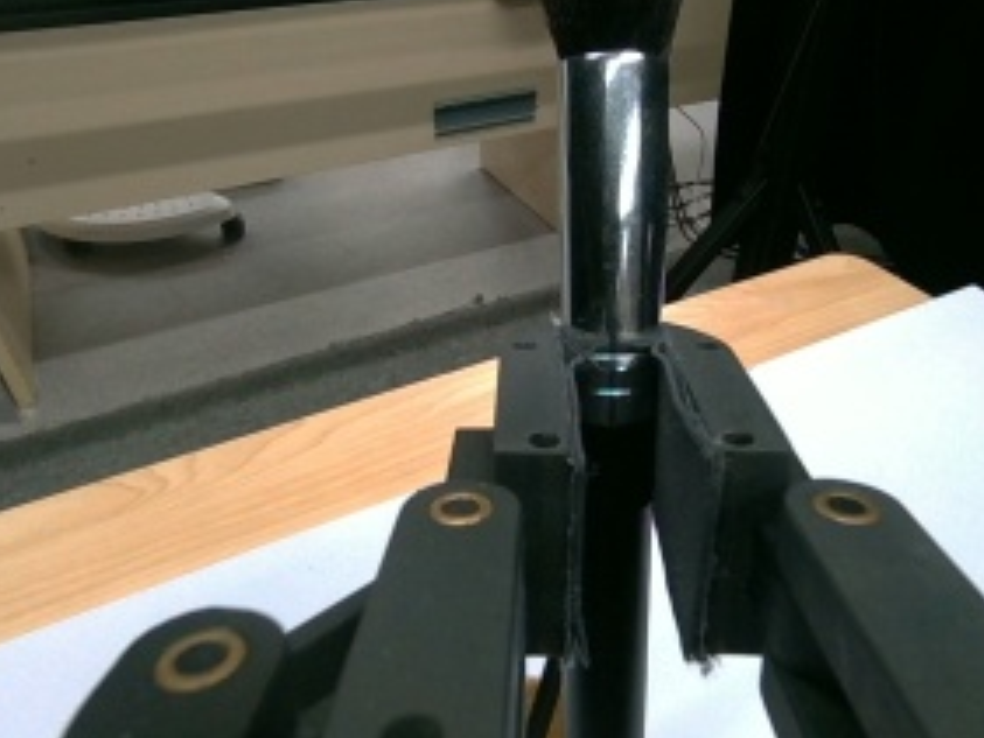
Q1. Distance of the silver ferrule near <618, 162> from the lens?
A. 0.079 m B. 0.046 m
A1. A. 0.079 m

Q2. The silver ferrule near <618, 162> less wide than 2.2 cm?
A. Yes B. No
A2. A. Yes

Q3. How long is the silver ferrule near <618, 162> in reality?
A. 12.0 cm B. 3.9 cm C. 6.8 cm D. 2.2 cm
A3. B. 3.9 cm

